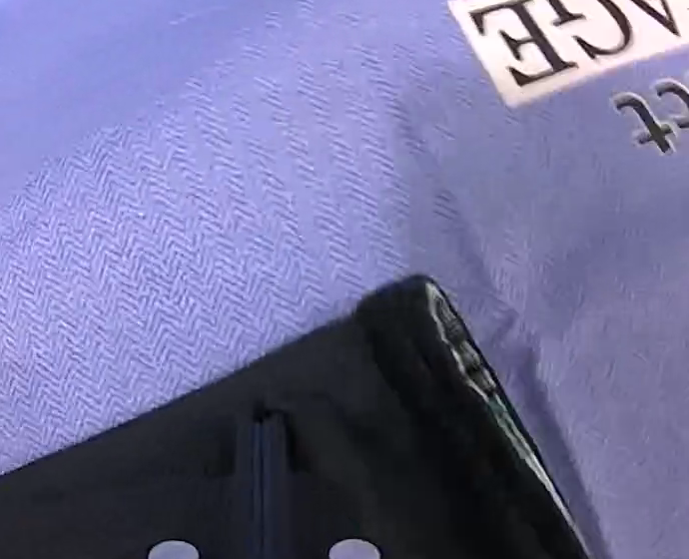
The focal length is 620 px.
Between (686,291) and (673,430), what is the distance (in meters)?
0.032

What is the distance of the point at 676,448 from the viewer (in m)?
0.115

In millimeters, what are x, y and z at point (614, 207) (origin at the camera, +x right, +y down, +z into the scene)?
(65, -17, 137)

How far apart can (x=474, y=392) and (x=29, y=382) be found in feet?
0.350

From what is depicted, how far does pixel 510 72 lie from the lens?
152 millimetres

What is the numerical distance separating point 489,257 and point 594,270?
25 millimetres

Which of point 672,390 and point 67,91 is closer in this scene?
point 672,390

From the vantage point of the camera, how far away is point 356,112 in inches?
5.97

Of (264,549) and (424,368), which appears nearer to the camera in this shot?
(264,549)

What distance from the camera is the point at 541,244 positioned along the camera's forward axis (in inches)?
5.35

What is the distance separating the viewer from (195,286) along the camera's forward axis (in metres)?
0.141

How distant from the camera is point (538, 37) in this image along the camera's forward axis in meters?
0.155

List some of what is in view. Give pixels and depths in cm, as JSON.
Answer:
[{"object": "purple sheet", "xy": [183, 109], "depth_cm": 15.8}, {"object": "pants", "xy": [83, 528], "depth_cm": 11.9}]

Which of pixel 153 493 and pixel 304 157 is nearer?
pixel 153 493

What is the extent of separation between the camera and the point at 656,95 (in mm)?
146

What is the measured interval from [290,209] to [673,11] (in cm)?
13.2

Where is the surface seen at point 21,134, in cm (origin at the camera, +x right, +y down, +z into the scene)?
(-9.6, -4.4, 16.3)

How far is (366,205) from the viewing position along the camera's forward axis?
5.65 inches
